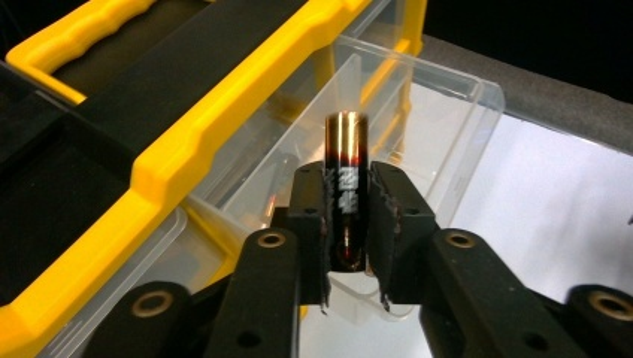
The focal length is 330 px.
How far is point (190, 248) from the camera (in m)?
0.168
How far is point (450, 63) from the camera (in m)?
1.318
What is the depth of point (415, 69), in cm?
17.0
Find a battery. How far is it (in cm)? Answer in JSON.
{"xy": [345, 123], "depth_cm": 8.8}
